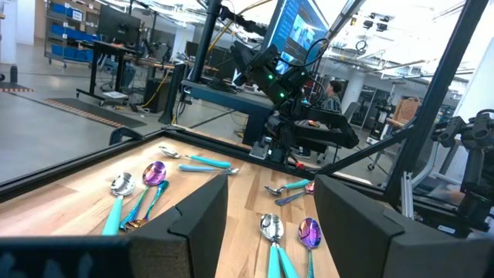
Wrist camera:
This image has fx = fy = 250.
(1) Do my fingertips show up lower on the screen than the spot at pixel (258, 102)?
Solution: Yes.
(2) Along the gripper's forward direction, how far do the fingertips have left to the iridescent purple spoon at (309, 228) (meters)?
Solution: Roughly 0.280 meters ahead of the tips.
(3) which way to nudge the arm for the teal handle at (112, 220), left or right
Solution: Pretty sure it's left.
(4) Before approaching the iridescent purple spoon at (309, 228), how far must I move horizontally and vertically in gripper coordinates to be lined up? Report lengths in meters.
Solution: Go 0.100 meters right and 0.252 meters down.
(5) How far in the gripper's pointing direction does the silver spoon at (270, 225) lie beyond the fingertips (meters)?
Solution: The silver spoon at (270, 225) is 0.268 meters ahead.
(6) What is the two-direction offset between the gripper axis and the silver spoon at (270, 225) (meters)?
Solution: You'd move 0.027 meters right and 0.234 meters down.
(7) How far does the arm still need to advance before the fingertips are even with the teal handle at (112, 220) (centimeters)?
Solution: I'd say 19.7 centimeters.
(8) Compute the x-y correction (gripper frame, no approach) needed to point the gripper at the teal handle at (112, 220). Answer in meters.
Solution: It's 0.206 meters left and 0.172 meters down.
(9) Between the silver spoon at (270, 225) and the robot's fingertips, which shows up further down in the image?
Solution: The silver spoon at (270, 225) is further down in the image.
